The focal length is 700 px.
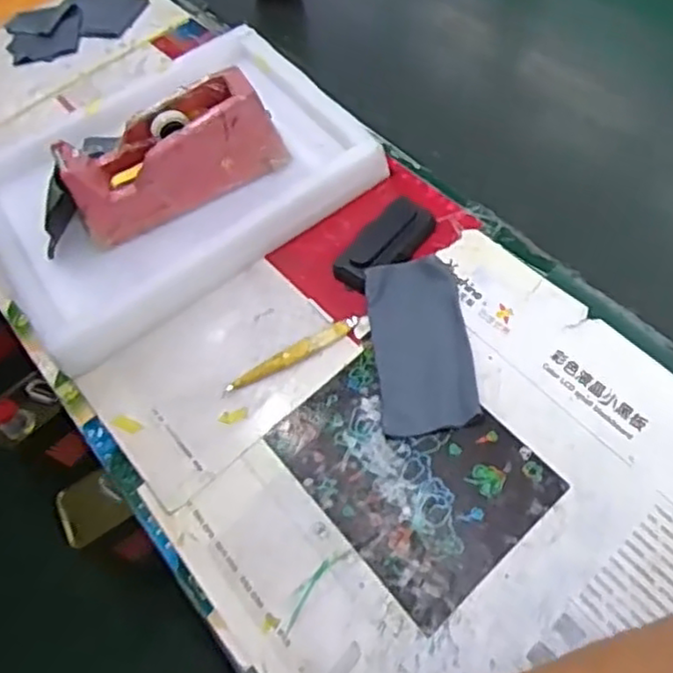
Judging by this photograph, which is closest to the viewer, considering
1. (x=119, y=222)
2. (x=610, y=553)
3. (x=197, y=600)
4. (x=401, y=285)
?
(x=610, y=553)

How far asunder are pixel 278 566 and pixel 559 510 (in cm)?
20.9

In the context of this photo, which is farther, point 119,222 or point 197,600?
point 119,222

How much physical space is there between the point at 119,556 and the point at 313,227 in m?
0.887

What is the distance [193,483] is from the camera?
23.57 inches

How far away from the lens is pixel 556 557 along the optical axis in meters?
0.502

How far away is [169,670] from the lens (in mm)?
1308

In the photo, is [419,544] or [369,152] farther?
[369,152]

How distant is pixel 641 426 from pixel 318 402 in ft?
0.865

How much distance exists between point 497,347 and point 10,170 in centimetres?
56.9

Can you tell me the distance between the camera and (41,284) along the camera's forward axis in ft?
2.316

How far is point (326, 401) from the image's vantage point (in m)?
0.607

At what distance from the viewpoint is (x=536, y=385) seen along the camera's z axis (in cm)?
56.9

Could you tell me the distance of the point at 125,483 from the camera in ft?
1.997

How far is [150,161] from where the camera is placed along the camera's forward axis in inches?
26.21

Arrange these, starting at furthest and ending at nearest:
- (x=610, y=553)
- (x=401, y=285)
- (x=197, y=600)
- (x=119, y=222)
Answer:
1. (x=119, y=222)
2. (x=401, y=285)
3. (x=197, y=600)
4. (x=610, y=553)

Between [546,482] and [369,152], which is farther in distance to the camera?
[369,152]

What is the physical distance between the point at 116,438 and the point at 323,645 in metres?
0.244

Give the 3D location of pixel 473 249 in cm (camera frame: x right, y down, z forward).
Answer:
(13.1, -8.3, 64.8)

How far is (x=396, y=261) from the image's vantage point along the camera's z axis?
0.650 m

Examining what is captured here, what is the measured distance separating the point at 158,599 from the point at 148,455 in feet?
2.633

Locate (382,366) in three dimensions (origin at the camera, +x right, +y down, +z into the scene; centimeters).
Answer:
(4.3, 2.4, 60.8)

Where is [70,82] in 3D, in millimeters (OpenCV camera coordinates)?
(-329, -325, 906)
